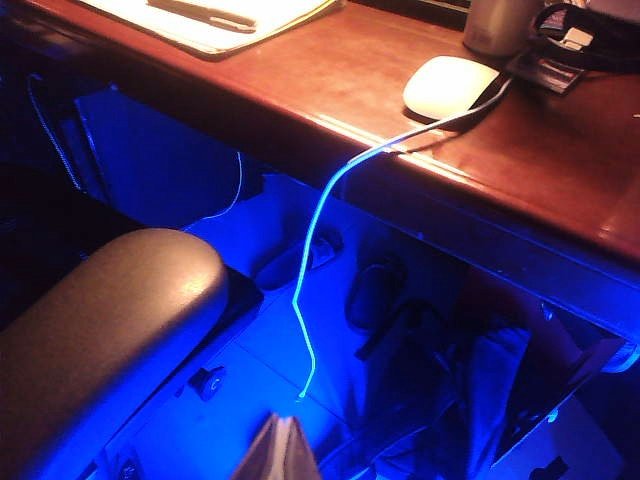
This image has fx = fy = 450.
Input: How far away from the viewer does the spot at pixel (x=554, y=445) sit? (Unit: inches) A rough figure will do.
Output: 30
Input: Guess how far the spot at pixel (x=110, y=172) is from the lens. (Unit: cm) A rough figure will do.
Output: 107
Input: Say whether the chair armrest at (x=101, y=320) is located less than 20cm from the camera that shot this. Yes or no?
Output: No.
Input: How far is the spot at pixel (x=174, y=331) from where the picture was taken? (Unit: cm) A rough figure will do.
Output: 28
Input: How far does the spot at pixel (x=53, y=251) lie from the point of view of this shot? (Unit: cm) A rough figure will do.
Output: 58
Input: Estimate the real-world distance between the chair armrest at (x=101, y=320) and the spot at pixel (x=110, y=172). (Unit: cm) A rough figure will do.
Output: 90
